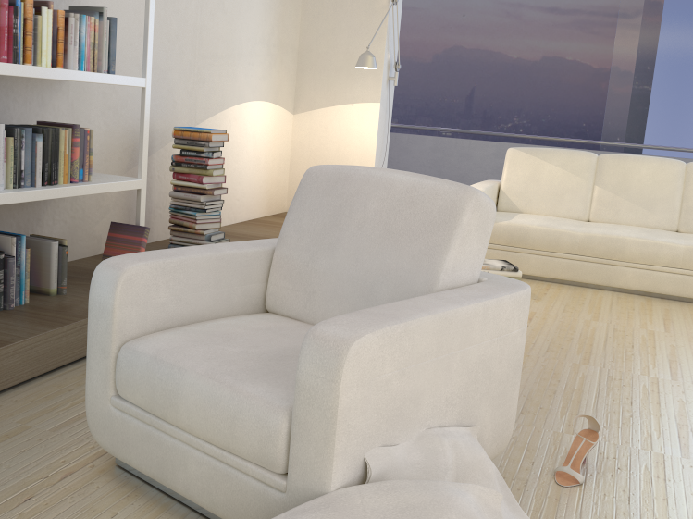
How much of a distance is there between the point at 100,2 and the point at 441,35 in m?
9.89

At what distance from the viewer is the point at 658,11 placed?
793 cm

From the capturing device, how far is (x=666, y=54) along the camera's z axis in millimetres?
7959

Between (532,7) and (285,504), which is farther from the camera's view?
(532,7)

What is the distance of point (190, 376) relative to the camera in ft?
6.51

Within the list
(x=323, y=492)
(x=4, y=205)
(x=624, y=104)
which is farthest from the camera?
(x=624, y=104)

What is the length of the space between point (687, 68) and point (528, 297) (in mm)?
6502

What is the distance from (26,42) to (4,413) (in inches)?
54.3

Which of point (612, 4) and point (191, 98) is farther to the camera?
point (612, 4)

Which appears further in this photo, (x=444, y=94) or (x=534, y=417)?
(x=444, y=94)

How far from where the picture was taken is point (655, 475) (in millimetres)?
2574

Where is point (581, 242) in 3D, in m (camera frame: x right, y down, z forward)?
(1.51, -0.11, 5.38)

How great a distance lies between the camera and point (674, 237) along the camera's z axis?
5357 millimetres

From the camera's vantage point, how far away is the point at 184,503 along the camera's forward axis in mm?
2096

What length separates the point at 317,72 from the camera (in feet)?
21.0

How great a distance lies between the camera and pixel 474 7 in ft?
43.7

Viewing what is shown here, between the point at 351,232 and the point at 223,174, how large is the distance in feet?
7.58

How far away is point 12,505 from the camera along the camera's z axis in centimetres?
200

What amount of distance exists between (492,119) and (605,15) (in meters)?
2.72

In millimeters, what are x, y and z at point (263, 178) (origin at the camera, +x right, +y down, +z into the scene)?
(-627, -612, 6133)

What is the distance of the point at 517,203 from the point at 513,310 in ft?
12.8

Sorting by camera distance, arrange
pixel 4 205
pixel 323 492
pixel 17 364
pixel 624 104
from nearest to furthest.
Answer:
1. pixel 323 492
2. pixel 17 364
3. pixel 4 205
4. pixel 624 104

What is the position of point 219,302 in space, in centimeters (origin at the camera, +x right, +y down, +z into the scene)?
(-38, 13, 246)
